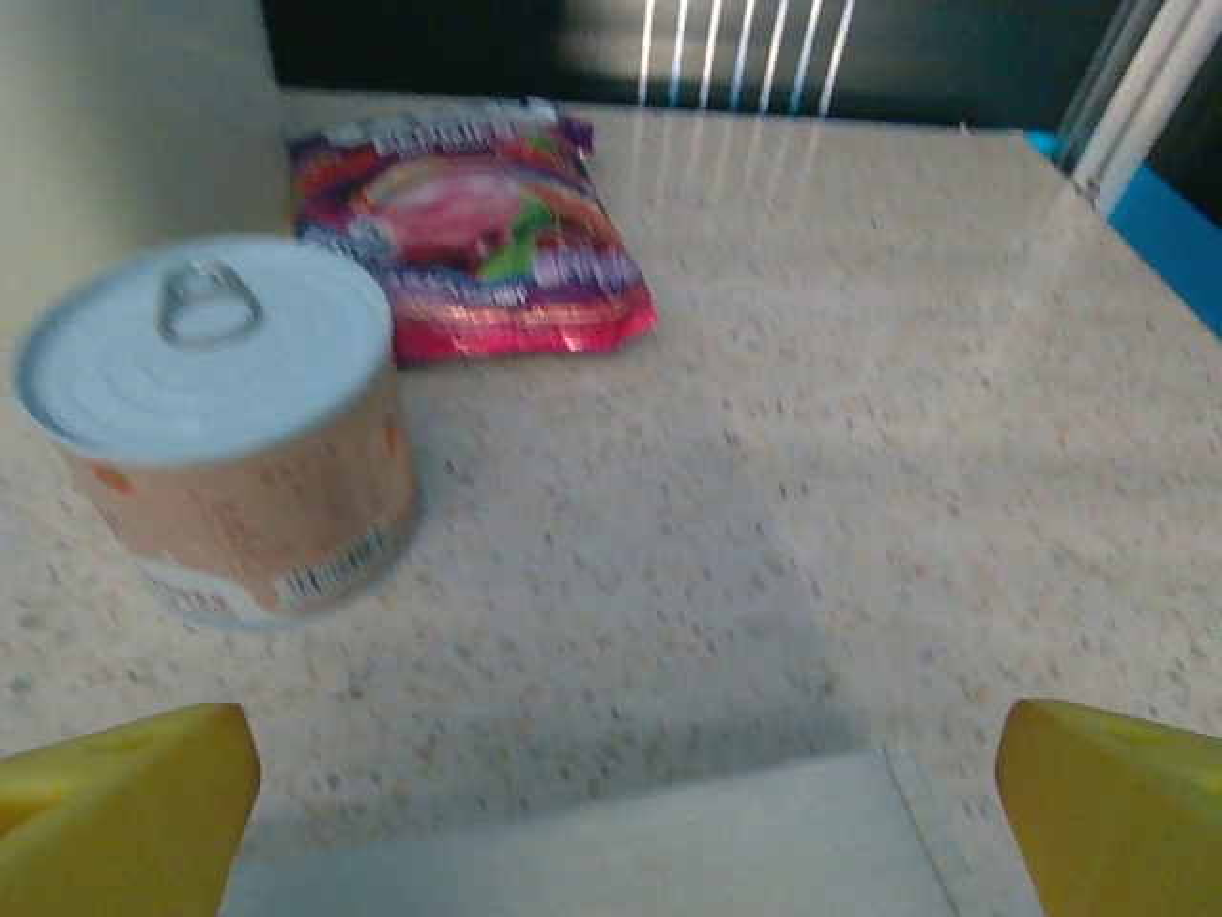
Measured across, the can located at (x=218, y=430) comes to 2.8 inches.
